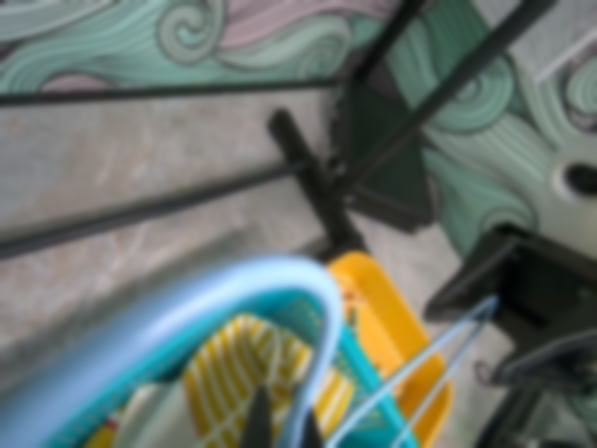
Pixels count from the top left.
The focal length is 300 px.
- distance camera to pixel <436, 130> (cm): 72.9
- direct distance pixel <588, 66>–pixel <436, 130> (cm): 25.7
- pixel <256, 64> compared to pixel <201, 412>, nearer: pixel <201, 412>
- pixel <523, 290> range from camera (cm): 21.9
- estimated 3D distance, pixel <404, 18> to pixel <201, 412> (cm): 80.5
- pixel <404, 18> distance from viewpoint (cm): 69.8
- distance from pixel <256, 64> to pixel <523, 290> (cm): 58.2
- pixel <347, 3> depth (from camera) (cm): 61.2
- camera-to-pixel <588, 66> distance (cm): 52.8
